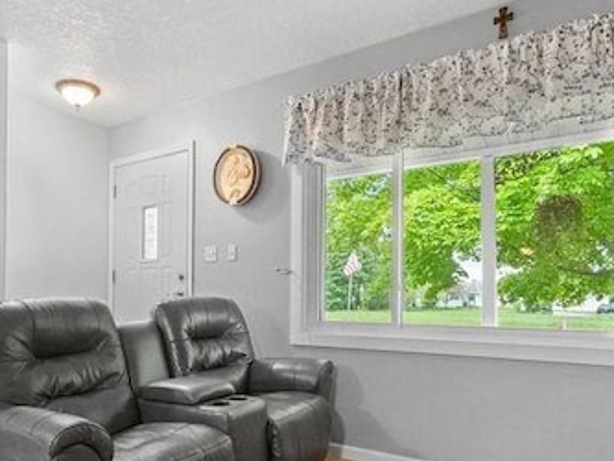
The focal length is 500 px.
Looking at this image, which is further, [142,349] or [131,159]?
[131,159]

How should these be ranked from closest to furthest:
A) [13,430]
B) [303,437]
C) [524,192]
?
1. [13,430]
2. [303,437]
3. [524,192]

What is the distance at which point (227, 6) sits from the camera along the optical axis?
110 inches

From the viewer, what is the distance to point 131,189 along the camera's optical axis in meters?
4.26

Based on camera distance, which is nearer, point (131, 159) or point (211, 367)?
point (211, 367)

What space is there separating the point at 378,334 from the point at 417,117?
1.28 meters

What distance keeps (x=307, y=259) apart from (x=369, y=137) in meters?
0.85

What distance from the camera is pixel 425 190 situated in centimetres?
319

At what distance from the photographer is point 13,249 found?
3.62 metres

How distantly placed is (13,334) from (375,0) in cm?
241

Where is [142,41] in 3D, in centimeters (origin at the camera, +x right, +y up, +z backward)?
(-101, 112, -308)

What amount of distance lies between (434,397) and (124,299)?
2713mm

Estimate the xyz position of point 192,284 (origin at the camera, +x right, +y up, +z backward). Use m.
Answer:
(-0.90, -0.43, -3.79)

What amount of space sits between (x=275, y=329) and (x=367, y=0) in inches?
79.2

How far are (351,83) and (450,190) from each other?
34.5 inches

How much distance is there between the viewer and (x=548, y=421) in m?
2.58

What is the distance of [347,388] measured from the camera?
310 centimetres

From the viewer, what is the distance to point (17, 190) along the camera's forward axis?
12.1ft

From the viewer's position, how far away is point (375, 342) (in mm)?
3058

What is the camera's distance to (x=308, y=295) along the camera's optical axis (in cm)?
335

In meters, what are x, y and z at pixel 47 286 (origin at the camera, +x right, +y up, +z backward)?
(-2.14, -0.46, -3.83)

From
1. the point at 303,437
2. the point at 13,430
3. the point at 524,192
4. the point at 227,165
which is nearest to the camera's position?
the point at 13,430
